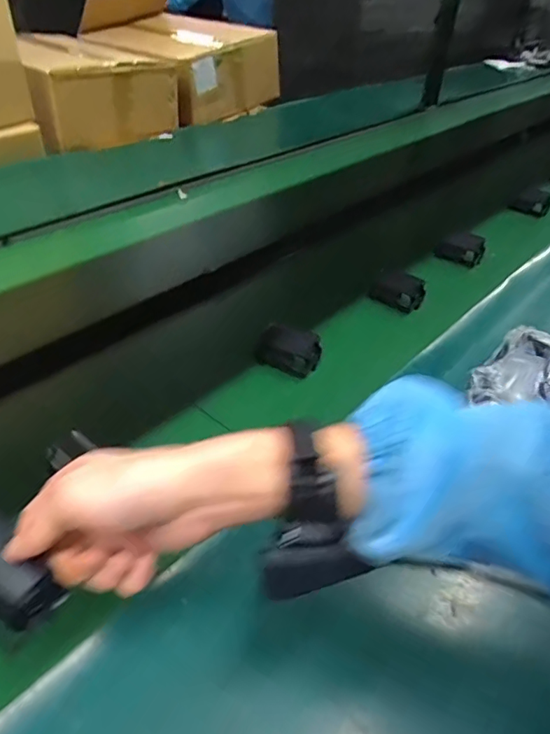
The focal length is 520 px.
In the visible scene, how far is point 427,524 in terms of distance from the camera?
280 mm

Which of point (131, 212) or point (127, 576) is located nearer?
point (127, 576)

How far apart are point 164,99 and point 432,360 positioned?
1.13 metres

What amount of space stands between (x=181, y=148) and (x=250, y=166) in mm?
425

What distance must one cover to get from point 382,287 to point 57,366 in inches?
18.96

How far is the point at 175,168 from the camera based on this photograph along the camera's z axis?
143.7 centimetres

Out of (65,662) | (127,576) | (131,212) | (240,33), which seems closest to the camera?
(127,576)

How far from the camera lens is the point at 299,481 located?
11.39 inches

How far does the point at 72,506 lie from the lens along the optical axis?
279 millimetres

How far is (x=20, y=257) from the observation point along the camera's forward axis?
2.889 feet

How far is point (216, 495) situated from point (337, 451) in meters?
0.07

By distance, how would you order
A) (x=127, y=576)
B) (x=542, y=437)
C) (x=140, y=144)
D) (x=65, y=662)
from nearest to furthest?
(x=542, y=437), (x=127, y=576), (x=65, y=662), (x=140, y=144)

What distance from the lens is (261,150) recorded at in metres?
1.69

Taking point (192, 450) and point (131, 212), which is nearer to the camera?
point (192, 450)

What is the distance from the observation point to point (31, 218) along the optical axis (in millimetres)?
1184

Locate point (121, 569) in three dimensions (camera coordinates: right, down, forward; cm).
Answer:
(-9.1, 12.0, 30.8)

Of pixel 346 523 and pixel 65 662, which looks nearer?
pixel 346 523

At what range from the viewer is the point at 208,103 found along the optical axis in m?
1.66

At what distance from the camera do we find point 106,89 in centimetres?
127.7

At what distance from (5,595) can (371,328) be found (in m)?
0.55

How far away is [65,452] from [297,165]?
3.039 feet

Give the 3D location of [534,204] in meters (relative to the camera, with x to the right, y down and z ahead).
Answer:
(0.513, -0.321, 1.037)

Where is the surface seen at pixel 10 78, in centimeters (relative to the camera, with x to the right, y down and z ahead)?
(-57.0, -62.2, 112.3)
